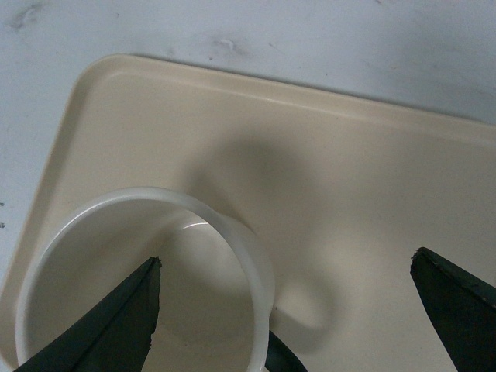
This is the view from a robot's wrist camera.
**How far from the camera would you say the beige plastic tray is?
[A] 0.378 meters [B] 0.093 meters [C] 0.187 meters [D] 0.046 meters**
[C]

